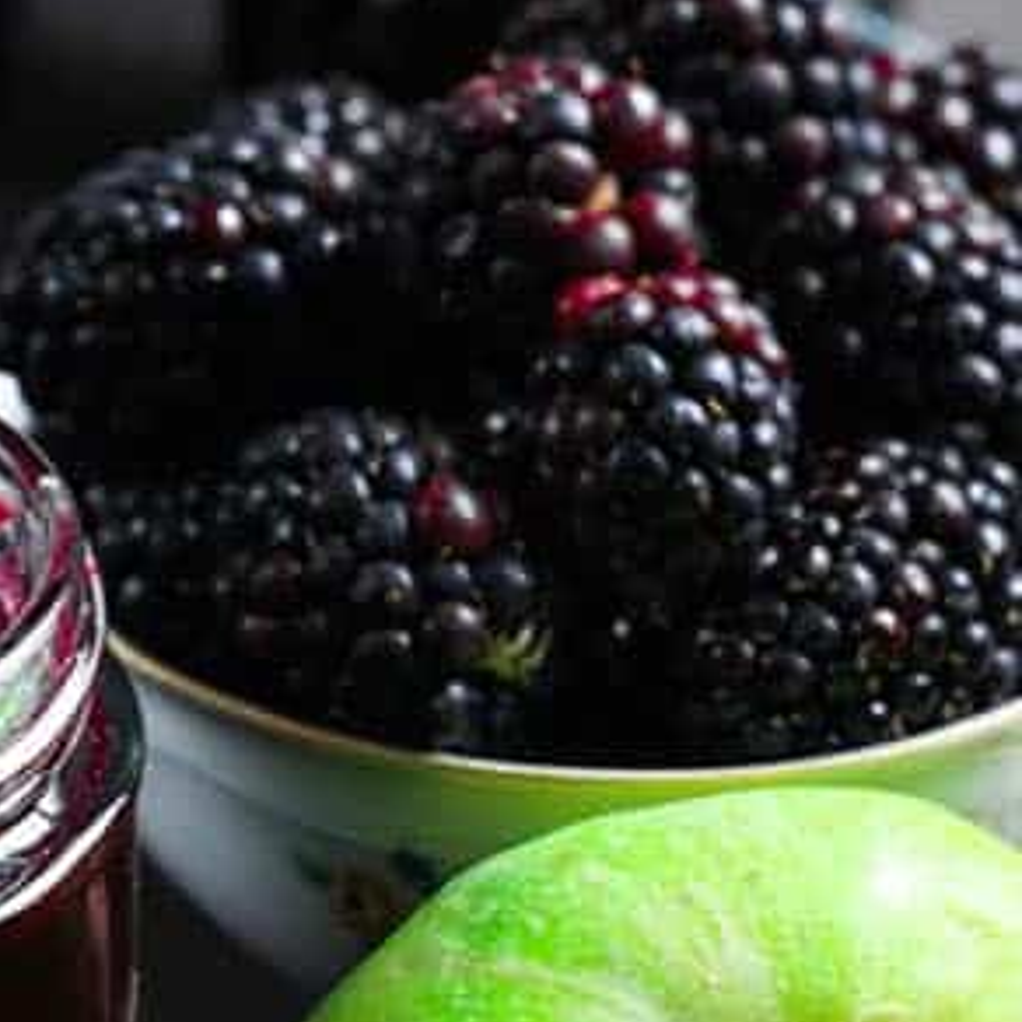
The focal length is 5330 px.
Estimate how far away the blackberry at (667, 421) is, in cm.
41.7
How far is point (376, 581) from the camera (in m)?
0.417
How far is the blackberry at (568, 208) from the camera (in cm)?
43.1
